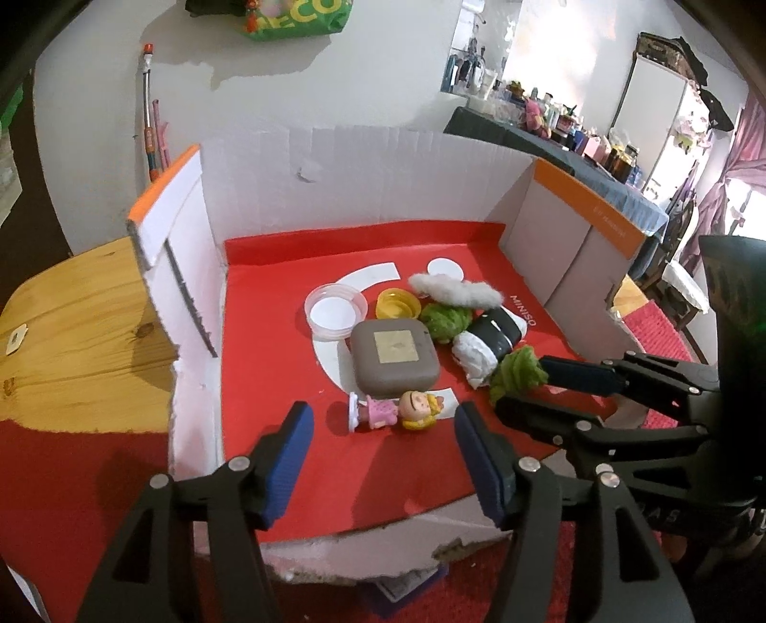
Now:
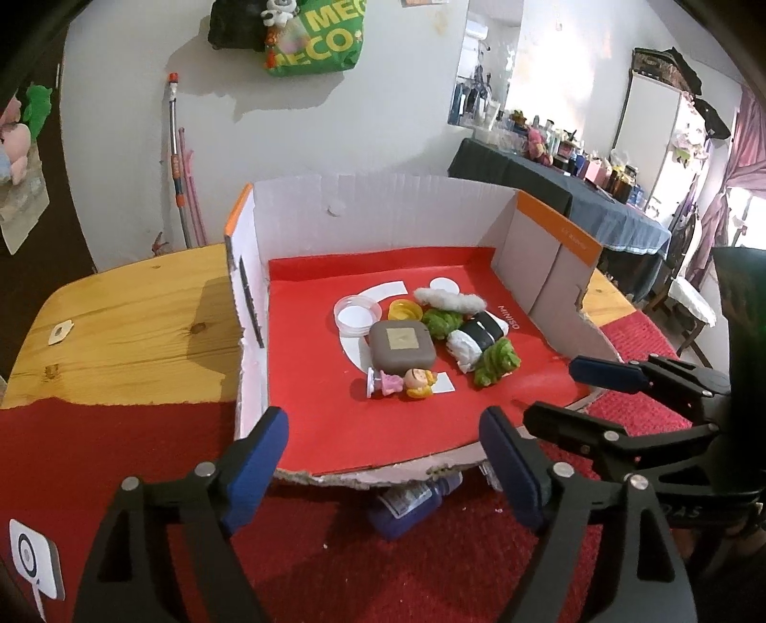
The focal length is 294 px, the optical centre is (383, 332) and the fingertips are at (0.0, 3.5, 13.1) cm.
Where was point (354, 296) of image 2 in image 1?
[332, 284]
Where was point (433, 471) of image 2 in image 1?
[441, 552]
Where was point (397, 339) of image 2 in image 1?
[388, 348]
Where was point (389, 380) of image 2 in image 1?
[379, 409]
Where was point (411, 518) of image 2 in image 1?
[411, 596]
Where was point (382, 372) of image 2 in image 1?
[369, 397]
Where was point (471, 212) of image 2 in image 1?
[480, 179]
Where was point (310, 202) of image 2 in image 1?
[275, 164]
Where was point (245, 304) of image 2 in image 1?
[184, 306]
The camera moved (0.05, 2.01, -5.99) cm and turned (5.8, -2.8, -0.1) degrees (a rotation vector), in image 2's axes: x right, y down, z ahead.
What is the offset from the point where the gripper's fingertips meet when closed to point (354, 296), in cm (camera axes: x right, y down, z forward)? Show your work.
Same point in image 1: (332, 284)
Lens distortion: small
With the camera's turn undone = (332, 284) rotated by (-5.8, 2.8, 0.1) degrees = (347, 314)
Disparity in y = 314 − 296 = 18 px
Pixels from centre = 314 − 332 = -18 px
Depth = (focal length × move down − pixels from centre × move ahead) ÷ disparity = (294 × 2.01 − (-18) × (-5.99)) ÷ 18 = (590.94 − 107.82) ÷ 18 = 483.12 ÷ 18 = 26.8 cm
Right of the camera = (x − centre x) × depth ÷ focal length = (354 − 383) × 26.8 ÷ 294 = -2.6 cm
Down from the camera = (y − centre y) × depth ÷ focal length = (296 − 332) × 26.8 ÷ 294 = -3.3 cm
Offset = (right, down, depth) − fingertips = (-2.6, -3.3, 26.8) − (0.0, 3.5, 13.1) = (-2.6, -6.8, 13.7) cm
Is that point where the fingertips would close? no
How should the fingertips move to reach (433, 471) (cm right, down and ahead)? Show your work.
Same point in image 1: (441, 552)
Lens distortion: too large to triangulate
Depth by eye ≈ 13.6 cm
Right of the camera ≈ 2.5 cm
Down from the camera ≈ 7.1 cm
Offset = (right, down, depth) − fingertips = (2.5, 7.1, 13.6) − (0.0, 3.5, 13.1) = (2.5, 3.6, 0.5) cm
Is that point where the fingertips would close? no
